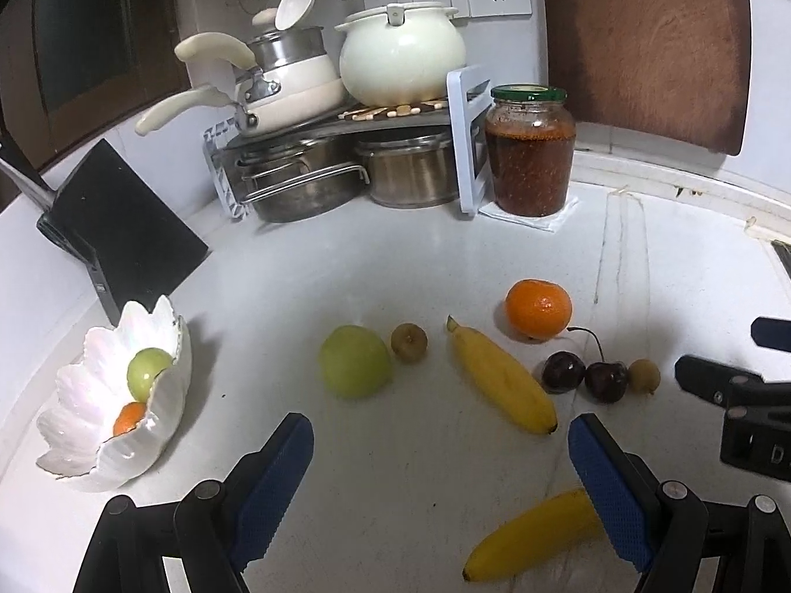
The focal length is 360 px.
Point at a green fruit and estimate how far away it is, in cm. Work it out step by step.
Location: (355, 362)
Edge pixels: (342, 325), (366, 396)
Size in pixels = sqrt((366 - 342)^2 + (396 - 325)^2) = 75 px
Actual size: about 4.8 cm
Distance from the camera = focal length * actual size / size in pixels = 360 * 4.8 / 75 = 23.0 cm
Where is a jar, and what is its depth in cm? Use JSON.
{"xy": [530, 125], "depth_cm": 31.4}
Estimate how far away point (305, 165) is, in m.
0.411
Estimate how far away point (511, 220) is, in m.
0.385
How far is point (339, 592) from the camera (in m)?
0.140
